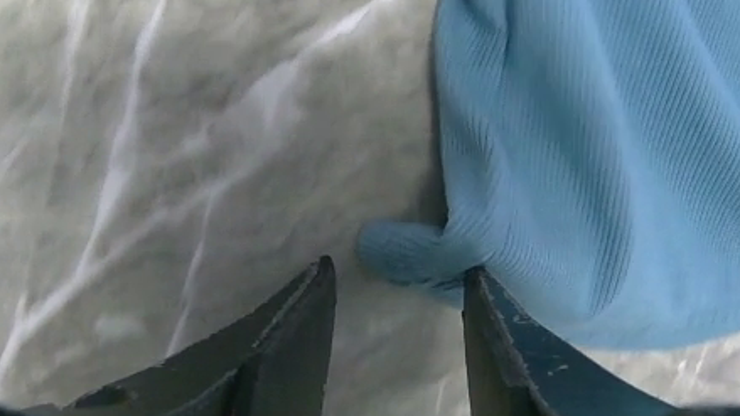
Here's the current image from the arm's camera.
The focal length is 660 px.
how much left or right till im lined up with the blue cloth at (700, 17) right: 84 mm
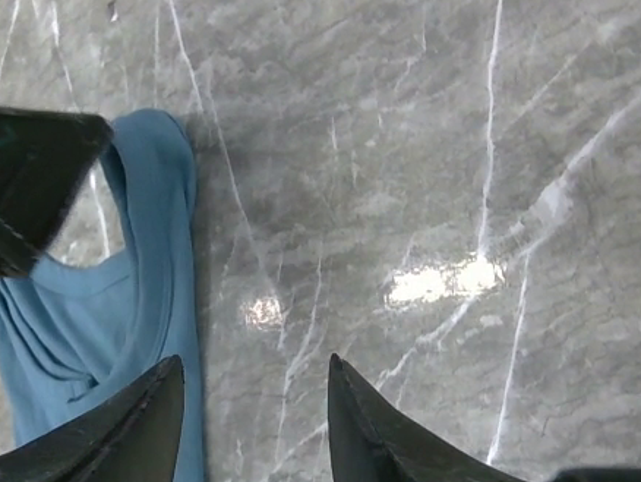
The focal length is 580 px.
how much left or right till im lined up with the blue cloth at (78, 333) left: 127 mm
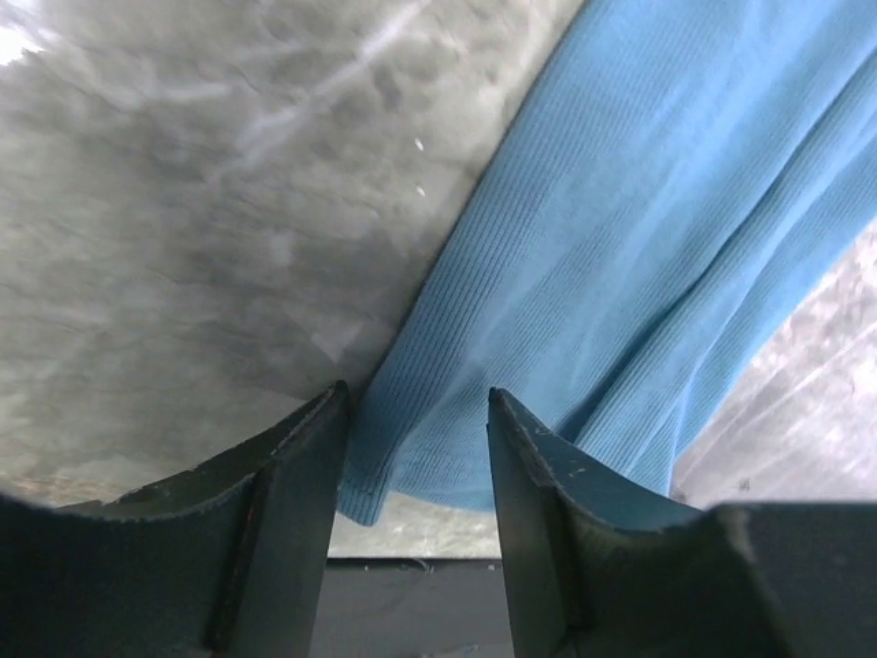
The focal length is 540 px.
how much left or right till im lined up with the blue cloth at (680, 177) right: 74 mm
